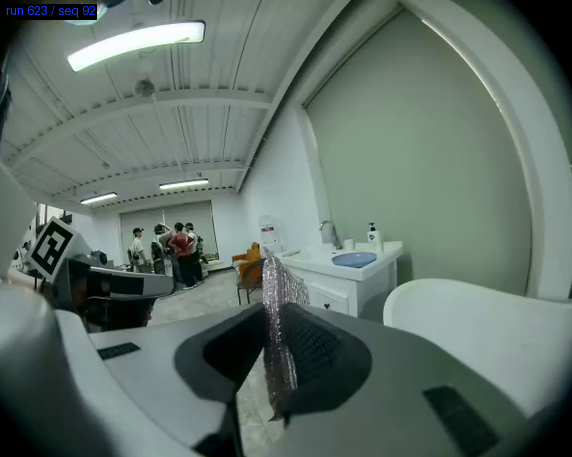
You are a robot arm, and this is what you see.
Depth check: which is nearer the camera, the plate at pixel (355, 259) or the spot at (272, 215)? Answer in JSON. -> {"answer": "plate at pixel (355, 259)"}
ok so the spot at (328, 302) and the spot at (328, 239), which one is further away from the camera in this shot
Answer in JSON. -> {"answer": "spot at (328, 239)"}
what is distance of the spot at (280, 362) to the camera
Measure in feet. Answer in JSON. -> {"answer_ft": 0.3}
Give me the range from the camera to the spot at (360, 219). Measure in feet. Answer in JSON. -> {"answer_ft": 4.0}
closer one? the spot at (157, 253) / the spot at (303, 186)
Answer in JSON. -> {"answer": "spot at (303, 186)"}
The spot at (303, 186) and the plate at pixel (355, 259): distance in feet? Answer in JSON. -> {"answer_ft": 3.6}
